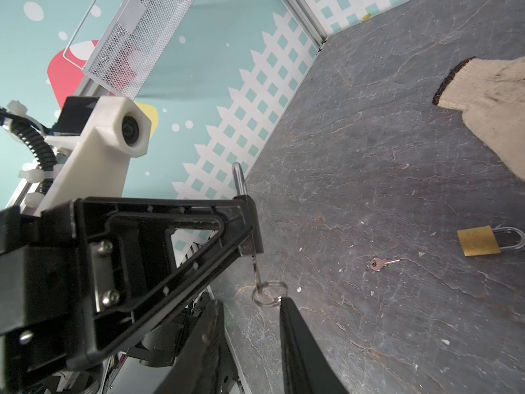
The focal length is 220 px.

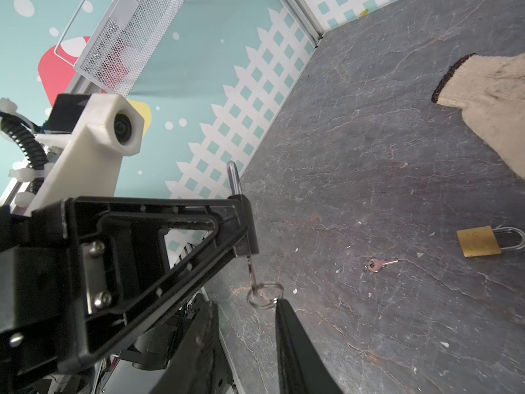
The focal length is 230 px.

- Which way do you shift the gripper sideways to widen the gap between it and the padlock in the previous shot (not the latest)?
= left
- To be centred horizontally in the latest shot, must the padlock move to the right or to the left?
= left
